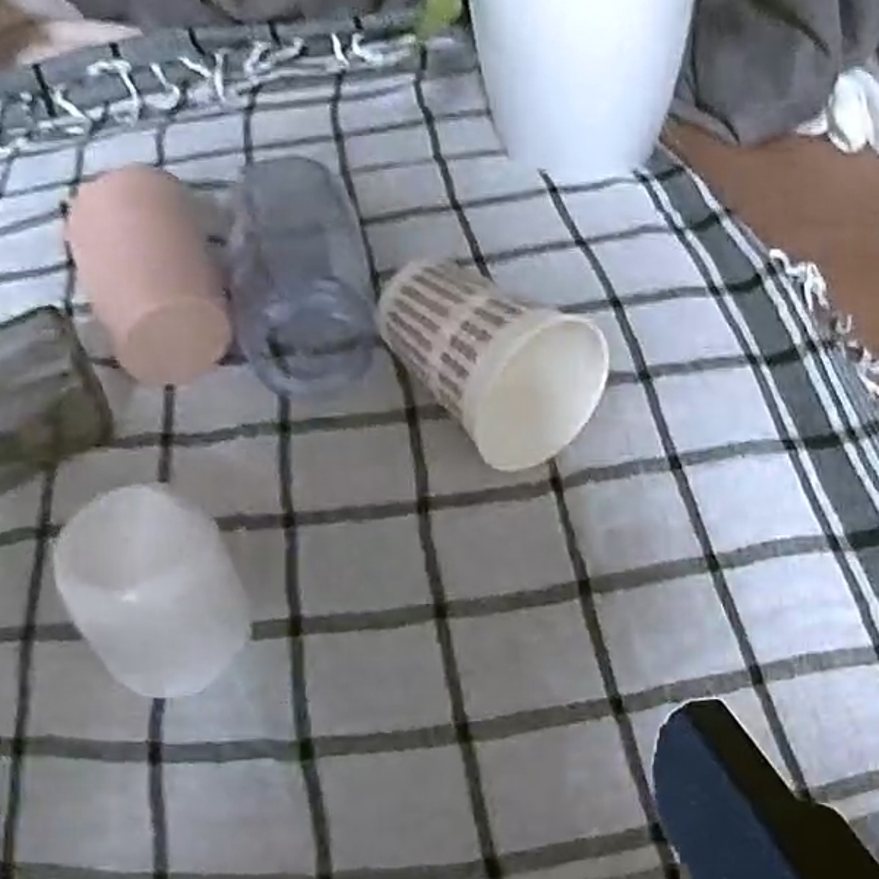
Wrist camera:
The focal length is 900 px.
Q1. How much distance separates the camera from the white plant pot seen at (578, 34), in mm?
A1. Around 434 millimeters.

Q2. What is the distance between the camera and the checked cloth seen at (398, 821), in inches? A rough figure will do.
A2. Around 12 inches.

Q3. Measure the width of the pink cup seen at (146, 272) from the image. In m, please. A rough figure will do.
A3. Around 0.06 meters.

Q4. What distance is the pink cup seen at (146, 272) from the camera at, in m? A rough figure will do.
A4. Around 0.42 meters.

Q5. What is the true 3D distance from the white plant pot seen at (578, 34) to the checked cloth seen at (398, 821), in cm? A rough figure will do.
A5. Around 40 centimeters.

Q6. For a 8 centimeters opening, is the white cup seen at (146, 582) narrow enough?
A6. Yes.

